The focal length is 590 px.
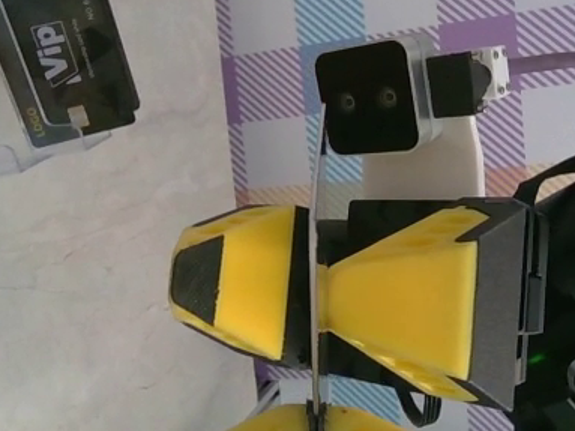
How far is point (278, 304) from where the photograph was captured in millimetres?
212

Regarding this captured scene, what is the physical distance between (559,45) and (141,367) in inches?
22.26

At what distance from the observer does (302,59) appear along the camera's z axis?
755 millimetres

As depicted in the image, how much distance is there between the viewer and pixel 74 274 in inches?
17.24

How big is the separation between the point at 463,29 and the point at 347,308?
634mm

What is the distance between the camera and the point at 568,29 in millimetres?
657

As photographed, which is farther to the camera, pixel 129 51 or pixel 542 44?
pixel 542 44

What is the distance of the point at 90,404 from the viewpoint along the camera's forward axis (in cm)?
44.5

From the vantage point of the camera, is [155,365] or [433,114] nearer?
[433,114]

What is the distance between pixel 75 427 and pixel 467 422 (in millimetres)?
458

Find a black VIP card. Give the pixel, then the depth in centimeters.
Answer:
(53,42), 29.6 centimeters

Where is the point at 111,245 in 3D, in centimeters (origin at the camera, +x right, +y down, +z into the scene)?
(-14.2, 2.4, 48.4)

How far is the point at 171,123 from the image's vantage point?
1.926 ft

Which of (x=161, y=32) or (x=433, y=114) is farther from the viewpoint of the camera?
(x=161, y=32)

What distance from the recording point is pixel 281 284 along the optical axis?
0.21 metres

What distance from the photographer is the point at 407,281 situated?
0.14 meters

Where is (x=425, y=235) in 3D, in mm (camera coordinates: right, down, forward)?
(37, 5, 157)

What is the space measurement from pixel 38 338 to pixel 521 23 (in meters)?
0.60
